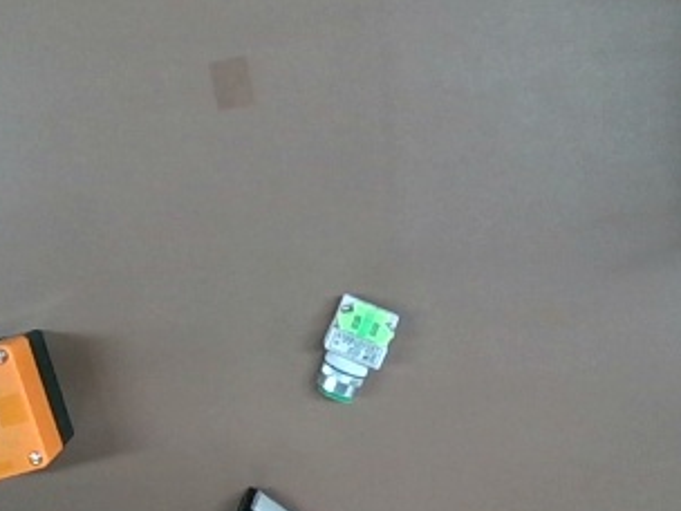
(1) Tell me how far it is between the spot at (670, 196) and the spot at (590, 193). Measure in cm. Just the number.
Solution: 5.2
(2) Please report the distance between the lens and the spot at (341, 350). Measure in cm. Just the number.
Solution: 53.7
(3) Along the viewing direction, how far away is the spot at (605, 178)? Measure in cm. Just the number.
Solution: 56.7
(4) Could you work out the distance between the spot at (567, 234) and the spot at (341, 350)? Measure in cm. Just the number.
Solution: 16.5
